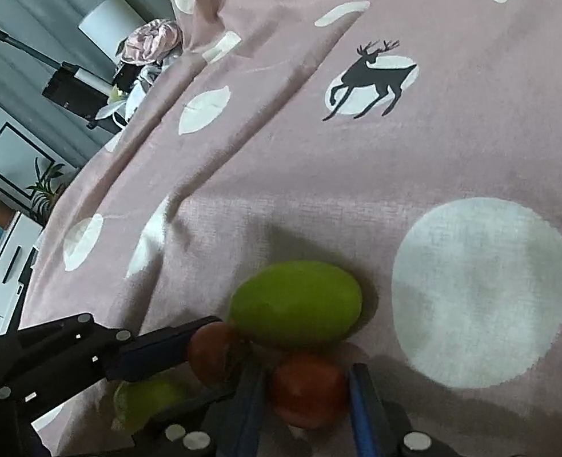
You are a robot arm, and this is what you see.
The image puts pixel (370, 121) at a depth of 0.197 m.
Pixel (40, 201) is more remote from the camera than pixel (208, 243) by 1.708 m.
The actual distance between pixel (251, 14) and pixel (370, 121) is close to 0.350 m.
